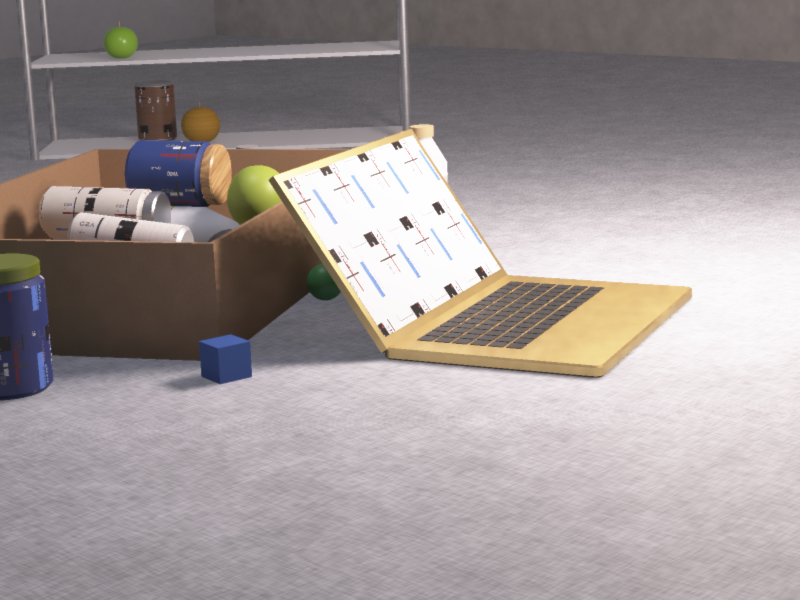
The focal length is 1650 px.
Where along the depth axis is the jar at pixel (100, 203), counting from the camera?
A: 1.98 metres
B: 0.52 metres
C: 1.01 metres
A: 1.98 metres
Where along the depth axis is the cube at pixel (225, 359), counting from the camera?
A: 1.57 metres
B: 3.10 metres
A: 1.57 metres
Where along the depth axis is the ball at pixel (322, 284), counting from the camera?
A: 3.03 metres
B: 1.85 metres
B: 1.85 metres
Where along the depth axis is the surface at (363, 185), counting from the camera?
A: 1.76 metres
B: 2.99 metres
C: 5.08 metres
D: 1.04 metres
A: 1.76 metres
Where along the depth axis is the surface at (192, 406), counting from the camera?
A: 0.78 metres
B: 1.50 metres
B: 1.50 metres
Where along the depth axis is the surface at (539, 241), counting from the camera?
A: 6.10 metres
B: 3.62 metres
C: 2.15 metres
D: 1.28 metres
C: 2.15 metres
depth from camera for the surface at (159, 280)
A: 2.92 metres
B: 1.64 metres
B: 1.64 metres
